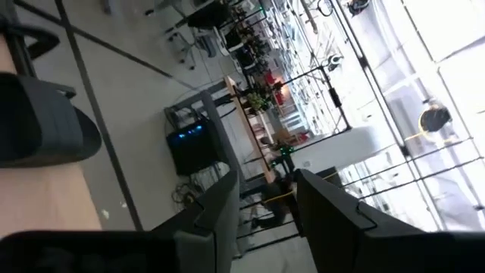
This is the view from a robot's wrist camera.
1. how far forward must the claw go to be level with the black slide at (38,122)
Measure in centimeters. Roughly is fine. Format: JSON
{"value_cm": 14}
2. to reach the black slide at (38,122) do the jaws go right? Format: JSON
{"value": false}
